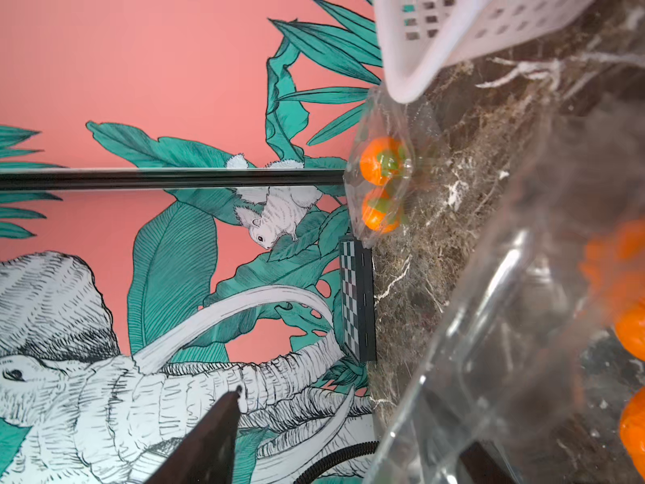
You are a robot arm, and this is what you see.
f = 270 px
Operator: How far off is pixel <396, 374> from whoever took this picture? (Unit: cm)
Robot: 45.1
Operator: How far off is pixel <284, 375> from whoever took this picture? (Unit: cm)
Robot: 62.2
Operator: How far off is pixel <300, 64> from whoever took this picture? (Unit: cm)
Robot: 45.6
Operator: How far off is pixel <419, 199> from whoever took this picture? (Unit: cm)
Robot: 35.5
